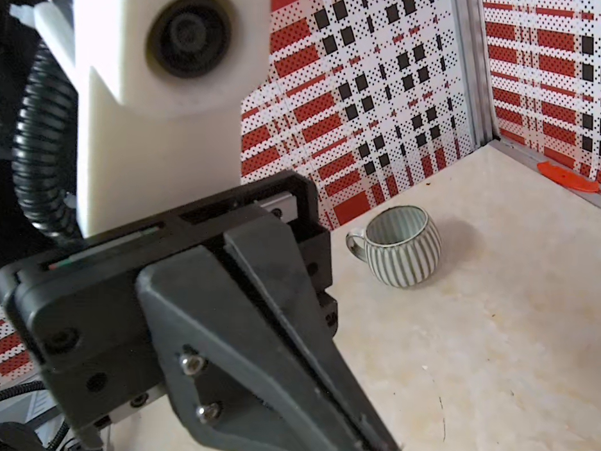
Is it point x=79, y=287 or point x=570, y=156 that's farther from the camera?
Point x=570, y=156 is further away.
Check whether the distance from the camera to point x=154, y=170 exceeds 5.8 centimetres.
Yes.
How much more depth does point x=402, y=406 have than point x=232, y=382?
By about 29.6 centimetres.
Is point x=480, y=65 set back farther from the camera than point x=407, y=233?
Yes.
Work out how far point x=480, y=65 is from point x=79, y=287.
They're about 76.6 centimetres apart.
